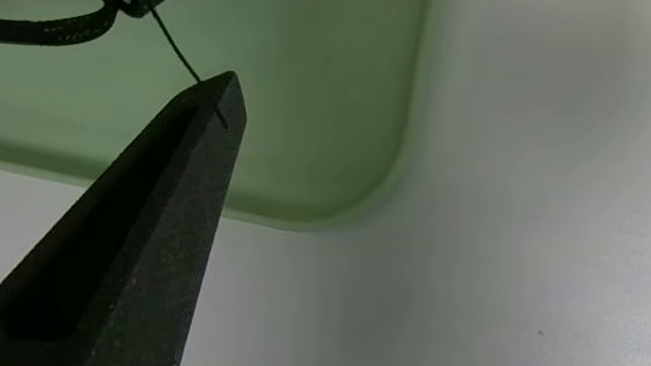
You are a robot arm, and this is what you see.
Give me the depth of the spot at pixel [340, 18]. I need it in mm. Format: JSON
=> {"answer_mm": 249}
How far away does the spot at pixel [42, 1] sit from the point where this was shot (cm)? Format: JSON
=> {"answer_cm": 27.9}
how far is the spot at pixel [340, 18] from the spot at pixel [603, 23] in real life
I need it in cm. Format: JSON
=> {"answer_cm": 8.1}
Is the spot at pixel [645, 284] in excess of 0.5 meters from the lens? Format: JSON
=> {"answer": false}
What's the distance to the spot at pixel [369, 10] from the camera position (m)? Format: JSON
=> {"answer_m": 0.246}
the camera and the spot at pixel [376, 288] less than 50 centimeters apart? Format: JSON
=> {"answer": true}
